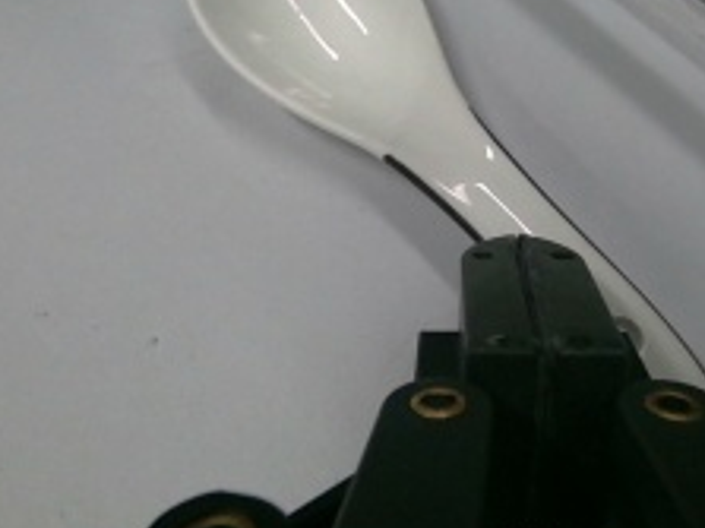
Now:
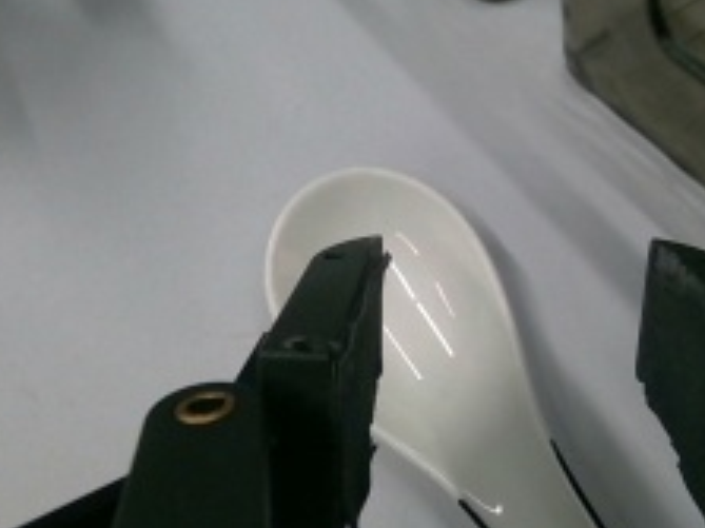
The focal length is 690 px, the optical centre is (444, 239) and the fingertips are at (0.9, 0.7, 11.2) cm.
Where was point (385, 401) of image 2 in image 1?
[295, 75]
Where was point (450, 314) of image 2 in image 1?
[366, 0]
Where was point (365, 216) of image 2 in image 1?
out of view
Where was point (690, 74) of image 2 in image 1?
out of view
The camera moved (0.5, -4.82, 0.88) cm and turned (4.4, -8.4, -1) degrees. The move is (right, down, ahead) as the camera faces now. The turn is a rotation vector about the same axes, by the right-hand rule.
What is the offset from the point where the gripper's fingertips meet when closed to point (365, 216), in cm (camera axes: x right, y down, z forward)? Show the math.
Same point in image 1: out of view, so can't triangulate
Depth by eye ≈ 14.8 cm
Right of the camera = (x − centre x) × depth ÷ focal length = (365 − 444) × 14.8 ÷ 690 = -1.7 cm
Down from the camera = (y − centre y) × depth ÷ focal length = (216 − 239) × 14.8 ÷ 690 = -0.5 cm
Offset = (right, down, depth) − fingertips = (-1.7, -0.5, 14.8) − (0.9, 0.7, 11.2) = (-2.6, -1.2, 3.6) cm
Would the fingertips close on that exact spot? no
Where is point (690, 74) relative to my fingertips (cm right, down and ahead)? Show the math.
Same point in image 1: out of view, so can't triangulate
Depth by eye ≈ 13.1 cm
Right of the camera = (x − centre x) × depth ÷ focal length = (690 − 444) × 13.1 ÷ 690 = 4.7 cm
Down from the camera = (y − centre y) × depth ÷ focal length = (74 − 239) × 13.1 ÷ 690 = -3.1 cm
Offset = (right, down, depth) − fingertips = (4.7, -3.1, 13.1) − (0.9, 0.7, 11.2) = (3.8, -3.8, 1.9) cm
Would the fingertips close on that exact spot? no
